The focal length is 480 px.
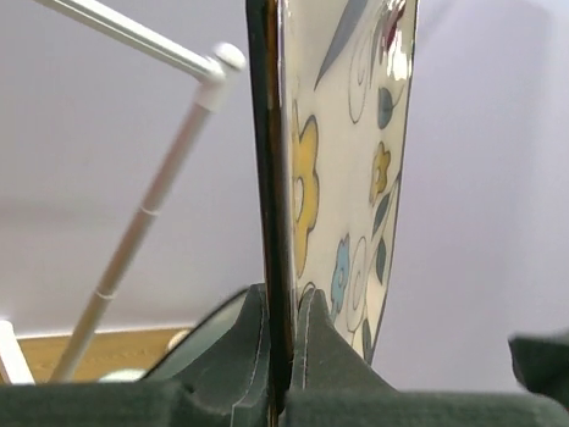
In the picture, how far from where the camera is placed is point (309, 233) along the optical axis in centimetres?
13.4

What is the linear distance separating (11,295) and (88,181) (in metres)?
0.219

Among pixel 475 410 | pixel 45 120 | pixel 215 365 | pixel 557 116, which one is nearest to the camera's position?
pixel 475 410

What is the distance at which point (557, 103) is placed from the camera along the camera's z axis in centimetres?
83.7

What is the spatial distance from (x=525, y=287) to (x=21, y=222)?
82.7cm

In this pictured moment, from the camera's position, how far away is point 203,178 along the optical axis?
85.4cm

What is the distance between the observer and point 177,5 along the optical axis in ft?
2.110

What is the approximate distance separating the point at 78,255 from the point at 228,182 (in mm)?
286

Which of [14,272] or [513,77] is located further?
[513,77]

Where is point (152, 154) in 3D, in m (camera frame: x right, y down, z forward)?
(-0.204, -0.091, 0.757)

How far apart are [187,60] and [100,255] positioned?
47.3 centimetres

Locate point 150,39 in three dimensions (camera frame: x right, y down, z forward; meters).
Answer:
(-0.110, -0.143, 0.407)

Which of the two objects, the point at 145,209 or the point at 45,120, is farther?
the point at 45,120

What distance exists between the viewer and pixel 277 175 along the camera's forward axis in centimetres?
8.5

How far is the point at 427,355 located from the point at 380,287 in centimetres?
72.8

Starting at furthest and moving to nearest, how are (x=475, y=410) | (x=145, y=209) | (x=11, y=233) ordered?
1. (x=11, y=233)
2. (x=145, y=209)
3. (x=475, y=410)

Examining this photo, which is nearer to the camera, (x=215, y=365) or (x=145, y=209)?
(x=215, y=365)

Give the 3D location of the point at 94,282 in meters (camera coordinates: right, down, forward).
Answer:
(-0.325, 0.119, 0.834)

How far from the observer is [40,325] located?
0.811 meters

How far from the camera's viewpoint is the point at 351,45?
0.492 feet

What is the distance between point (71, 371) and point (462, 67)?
856 mm

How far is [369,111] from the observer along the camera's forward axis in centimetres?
18.8

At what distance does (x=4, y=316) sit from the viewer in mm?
756
